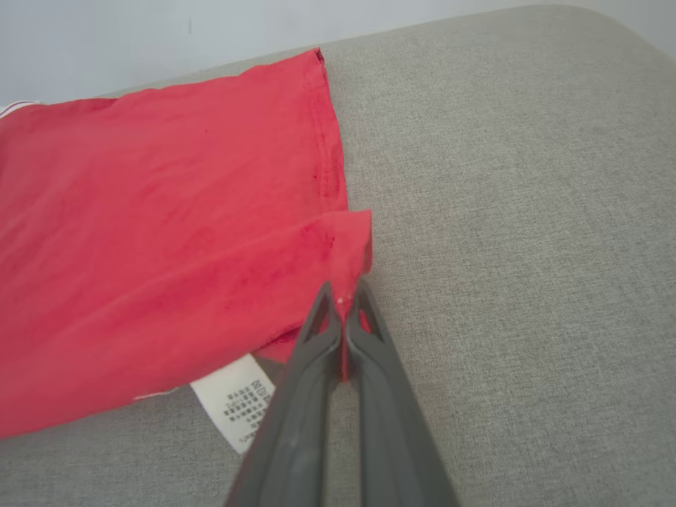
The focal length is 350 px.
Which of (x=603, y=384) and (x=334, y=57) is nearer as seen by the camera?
(x=603, y=384)

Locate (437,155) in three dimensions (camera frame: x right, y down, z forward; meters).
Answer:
(0.064, -0.063, 0.225)

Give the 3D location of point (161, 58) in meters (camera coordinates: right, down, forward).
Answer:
(-0.261, -0.288, 0.538)

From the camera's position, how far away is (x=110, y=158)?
0.853ft

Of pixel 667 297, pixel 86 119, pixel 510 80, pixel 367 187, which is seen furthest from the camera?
pixel 86 119

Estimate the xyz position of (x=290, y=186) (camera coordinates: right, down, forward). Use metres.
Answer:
(-0.029, -0.041, 0.218)

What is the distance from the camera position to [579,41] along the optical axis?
29.8cm

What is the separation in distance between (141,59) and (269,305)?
1.822ft

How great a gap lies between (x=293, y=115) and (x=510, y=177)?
0.16 m

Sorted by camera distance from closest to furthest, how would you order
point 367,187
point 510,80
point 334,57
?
1. point 367,187
2. point 510,80
3. point 334,57

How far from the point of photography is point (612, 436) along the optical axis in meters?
0.13

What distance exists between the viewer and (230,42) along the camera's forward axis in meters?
0.53

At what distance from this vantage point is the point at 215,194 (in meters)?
0.22

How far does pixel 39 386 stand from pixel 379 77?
0.30 meters

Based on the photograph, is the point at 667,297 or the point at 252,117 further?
the point at 252,117

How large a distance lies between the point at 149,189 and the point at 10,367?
125 mm

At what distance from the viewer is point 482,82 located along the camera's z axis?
0.27m

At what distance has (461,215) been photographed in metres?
0.19

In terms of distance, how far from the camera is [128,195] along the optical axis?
23.6cm

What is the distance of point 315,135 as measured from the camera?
0.25 metres

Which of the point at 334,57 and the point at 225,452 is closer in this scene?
the point at 225,452

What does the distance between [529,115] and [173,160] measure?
249 millimetres

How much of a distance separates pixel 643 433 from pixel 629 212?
0.12 metres
